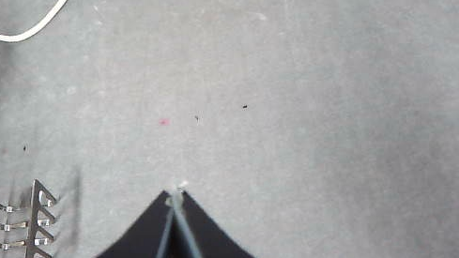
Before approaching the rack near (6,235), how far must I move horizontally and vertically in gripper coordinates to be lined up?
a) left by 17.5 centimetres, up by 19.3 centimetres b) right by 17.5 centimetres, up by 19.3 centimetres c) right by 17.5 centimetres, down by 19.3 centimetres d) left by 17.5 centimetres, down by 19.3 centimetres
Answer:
d
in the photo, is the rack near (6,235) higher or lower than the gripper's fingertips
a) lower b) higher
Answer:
a
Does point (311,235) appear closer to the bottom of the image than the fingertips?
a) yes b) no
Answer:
a
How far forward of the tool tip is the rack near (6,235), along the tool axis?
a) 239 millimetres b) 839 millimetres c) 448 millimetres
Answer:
a
